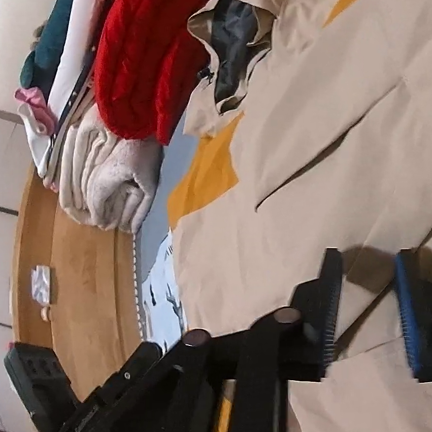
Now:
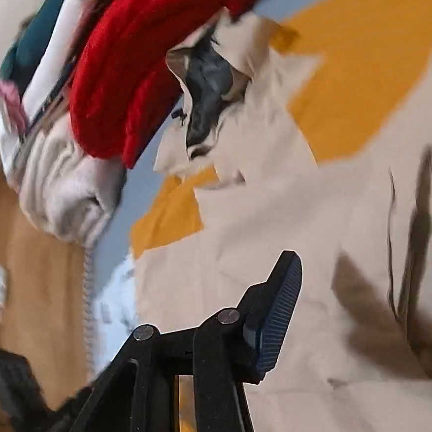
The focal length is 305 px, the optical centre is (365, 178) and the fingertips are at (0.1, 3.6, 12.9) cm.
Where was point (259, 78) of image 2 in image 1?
[285, 13]
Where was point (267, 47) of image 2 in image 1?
out of view
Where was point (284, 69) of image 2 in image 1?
[310, 1]
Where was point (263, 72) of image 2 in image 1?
[288, 7]
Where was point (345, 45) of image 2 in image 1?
out of view
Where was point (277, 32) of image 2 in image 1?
out of view
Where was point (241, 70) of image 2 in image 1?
[263, 6]
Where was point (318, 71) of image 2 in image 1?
out of view
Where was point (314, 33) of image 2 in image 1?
out of view
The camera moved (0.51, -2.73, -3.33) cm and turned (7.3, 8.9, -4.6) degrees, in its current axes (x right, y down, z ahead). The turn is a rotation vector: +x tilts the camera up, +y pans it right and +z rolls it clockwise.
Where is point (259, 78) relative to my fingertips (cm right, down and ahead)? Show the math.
In image 1: (285, 13)
Lens distortion: too large to triangulate
Estimated depth ≈ 28.3 cm
Right of the camera ≈ -10.7 cm
Down from the camera ≈ -10.1 cm
From the fingertips = (right, down, depth) - fingertips = (-10.7, -10.1, 28.3) - (0.1, 3.6, 12.9) = (-10.8, -13.7, 15.4) cm
Between the fingers? no
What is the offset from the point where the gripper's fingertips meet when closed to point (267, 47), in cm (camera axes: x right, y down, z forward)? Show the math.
In image 1: out of view, so can't triangulate
Estimated depth ≈ 28.1 cm
Right of the camera ≈ -10.1 cm
Down from the camera ≈ -13.5 cm
From the fingertips = (right, down, depth) - fingertips = (-10.1, -13.5, 28.1) - (0.1, 3.6, 12.9) = (-10.2, -17.1, 15.2) cm
Between the fingers? no
